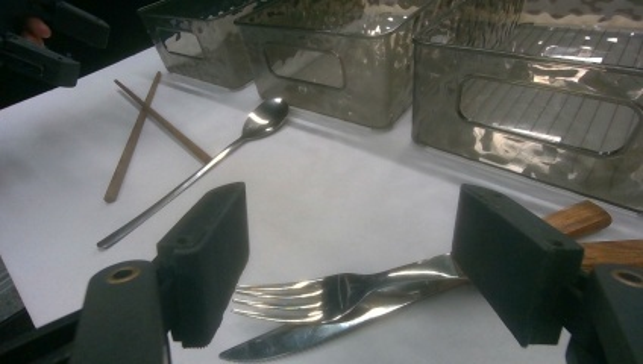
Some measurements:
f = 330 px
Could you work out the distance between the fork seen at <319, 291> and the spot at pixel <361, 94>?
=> roughly 5.9 in
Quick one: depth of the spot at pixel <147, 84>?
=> roughly 16.3 in
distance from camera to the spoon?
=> roughly 11.4 in
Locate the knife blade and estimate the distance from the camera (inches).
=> <296, 342>, 6.0 in
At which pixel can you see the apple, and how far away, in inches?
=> no apple in this image
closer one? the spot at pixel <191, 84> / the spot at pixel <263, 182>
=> the spot at pixel <263, 182>
